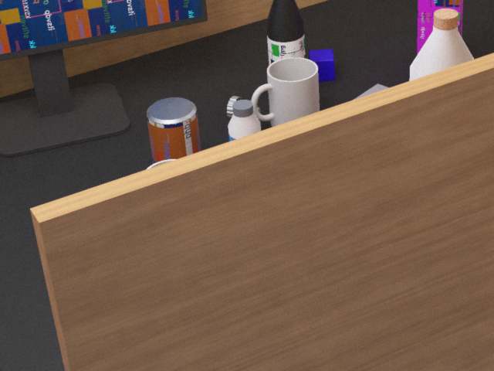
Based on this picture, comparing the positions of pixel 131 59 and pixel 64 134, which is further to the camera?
pixel 131 59

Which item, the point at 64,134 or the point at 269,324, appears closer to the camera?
the point at 269,324

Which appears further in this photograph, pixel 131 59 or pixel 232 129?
pixel 131 59

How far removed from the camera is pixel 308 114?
178.8cm

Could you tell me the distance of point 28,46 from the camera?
1795 millimetres

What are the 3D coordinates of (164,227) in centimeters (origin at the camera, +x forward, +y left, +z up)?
(83.5, 6.0, -3.1)

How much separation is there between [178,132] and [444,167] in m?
0.76

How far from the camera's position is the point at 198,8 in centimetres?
184.5

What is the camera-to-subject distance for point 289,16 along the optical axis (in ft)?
5.89

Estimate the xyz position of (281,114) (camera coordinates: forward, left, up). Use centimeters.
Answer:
(178.8, -5.4, 11.2)

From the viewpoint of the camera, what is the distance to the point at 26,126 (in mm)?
1859

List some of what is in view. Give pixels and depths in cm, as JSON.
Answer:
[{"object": "mug", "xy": [289, 90], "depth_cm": 175.9}]

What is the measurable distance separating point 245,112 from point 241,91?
276 mm

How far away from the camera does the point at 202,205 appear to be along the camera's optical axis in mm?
842

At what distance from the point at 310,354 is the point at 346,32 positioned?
3.891ft

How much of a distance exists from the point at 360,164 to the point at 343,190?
25 millimetres

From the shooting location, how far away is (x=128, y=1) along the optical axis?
180.3cm

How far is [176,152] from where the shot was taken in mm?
1674
